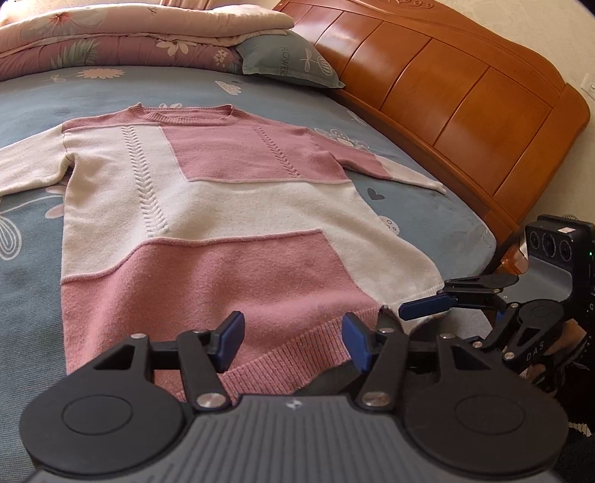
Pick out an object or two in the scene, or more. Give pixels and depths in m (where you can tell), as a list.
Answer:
- blue floral bedsheet [29, 310]
- sweater [207, 208]: 0.291 m
- glossy wooden headboard [447, 96]: 0.754 m

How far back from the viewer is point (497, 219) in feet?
2.251

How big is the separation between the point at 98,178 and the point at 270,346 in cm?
26.9

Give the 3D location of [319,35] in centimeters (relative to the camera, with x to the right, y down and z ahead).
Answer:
(11.1, -102.2, 111.5)

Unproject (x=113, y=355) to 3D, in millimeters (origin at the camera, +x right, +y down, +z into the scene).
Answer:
(-65, 39, 77)

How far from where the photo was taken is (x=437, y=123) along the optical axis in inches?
31.37

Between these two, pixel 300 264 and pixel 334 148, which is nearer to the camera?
pixel 300 264

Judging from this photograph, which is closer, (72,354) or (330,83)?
(72,354)

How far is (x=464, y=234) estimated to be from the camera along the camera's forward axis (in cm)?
56.1

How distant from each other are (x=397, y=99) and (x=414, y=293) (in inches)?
32.74

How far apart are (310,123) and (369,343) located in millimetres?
703

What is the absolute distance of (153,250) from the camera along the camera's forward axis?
0.211m

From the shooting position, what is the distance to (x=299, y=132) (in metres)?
0.580

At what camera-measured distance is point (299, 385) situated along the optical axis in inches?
7.78

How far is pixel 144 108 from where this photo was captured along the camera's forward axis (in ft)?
1.422

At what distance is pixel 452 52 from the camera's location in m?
0.725

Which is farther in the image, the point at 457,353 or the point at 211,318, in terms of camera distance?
the point at 211,318

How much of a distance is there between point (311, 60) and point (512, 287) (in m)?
1.059
